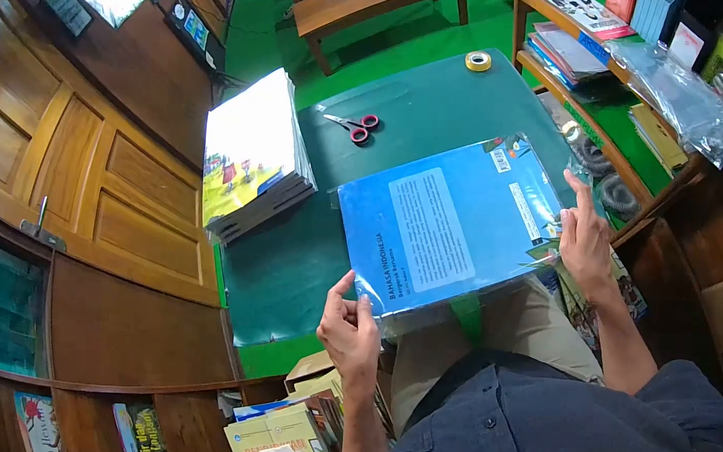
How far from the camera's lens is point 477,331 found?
0.561 metres

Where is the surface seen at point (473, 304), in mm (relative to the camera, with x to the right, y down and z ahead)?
(234, 169, 626)

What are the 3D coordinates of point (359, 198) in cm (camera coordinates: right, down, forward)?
(-0.3, -4.1, 46.4)

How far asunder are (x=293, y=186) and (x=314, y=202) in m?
0.043

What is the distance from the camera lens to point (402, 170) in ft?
1.491

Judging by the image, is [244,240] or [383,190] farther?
[244,240]

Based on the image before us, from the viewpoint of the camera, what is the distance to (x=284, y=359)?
1.204 m

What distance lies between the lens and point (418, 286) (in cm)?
39.3

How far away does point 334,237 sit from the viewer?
1.542 ft

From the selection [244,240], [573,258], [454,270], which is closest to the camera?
[573,258]

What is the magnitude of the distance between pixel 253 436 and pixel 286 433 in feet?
0.266

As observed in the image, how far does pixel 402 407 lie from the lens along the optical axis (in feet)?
1.665

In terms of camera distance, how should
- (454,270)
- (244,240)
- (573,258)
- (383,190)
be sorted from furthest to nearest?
(244,240) > (383,190) > (454,270) > (573,258)

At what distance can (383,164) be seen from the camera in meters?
0.489

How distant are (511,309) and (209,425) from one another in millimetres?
803

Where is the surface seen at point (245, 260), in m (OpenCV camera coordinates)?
(-0.197, 0.058, 0.509)

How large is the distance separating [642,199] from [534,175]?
571 mm

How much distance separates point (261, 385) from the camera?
801 mm

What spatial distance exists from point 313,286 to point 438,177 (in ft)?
0.786

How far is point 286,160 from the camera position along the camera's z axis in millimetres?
470

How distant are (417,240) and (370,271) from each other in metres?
0.075

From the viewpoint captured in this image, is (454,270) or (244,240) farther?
(244,240)
